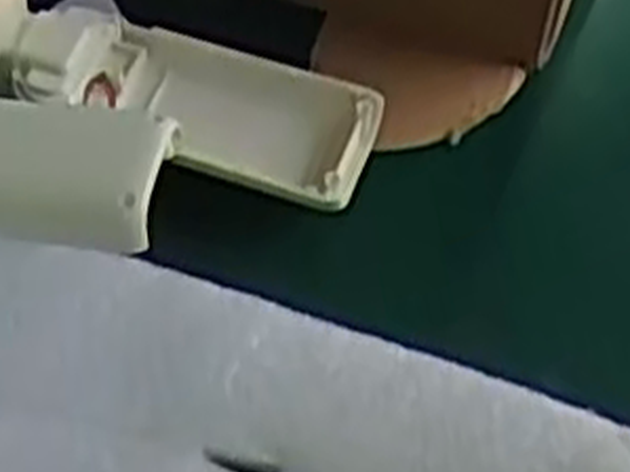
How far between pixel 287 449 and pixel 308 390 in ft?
0.058

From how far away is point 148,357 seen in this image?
372 millimetres

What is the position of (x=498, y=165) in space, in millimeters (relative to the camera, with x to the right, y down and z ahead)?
(56, -22, 441)

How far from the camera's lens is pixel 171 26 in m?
0.420

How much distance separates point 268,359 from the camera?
0.376 metres

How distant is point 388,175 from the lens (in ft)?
1.386

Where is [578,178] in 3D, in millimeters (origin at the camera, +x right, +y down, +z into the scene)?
(82, -18, 451)

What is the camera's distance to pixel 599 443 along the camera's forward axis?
1.218ft

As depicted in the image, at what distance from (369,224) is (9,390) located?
11.9cm

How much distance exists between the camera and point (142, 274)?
15.00 inches

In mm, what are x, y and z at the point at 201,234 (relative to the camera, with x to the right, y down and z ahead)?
(-32, 0, 392)

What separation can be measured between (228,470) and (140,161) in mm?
84

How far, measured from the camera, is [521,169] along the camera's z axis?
0.443m

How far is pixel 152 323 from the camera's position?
0.376 metres

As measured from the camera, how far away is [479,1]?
42.9cm

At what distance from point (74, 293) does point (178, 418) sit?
0.154 feet

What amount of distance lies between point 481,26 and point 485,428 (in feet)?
0.434

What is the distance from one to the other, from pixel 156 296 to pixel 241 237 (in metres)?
0.035
